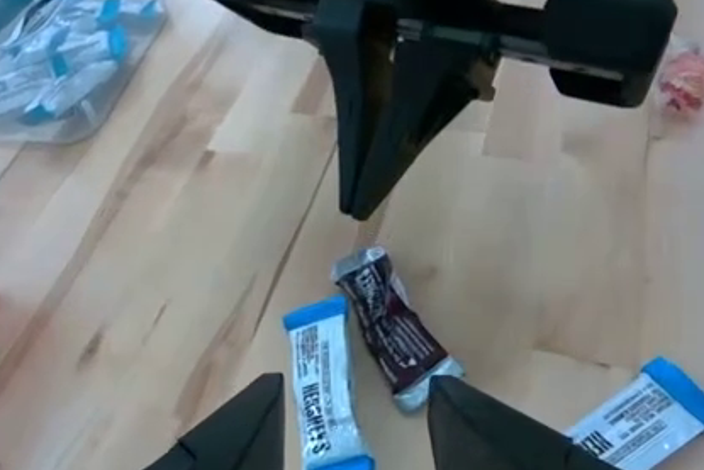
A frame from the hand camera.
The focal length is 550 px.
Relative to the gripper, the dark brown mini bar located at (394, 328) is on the right.
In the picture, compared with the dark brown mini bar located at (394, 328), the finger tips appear lower.
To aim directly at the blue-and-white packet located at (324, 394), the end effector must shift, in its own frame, down.
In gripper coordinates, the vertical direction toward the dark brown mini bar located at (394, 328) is down.
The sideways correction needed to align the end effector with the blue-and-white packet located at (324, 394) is 3 millimeters to the left.
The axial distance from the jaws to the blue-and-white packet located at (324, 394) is 114 millimeters.
